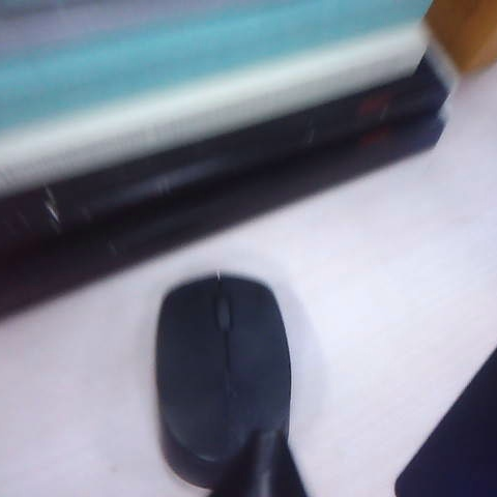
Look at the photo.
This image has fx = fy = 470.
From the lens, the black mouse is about 203 mm away.
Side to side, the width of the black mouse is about 57 mm.
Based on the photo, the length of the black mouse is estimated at 81 mm.
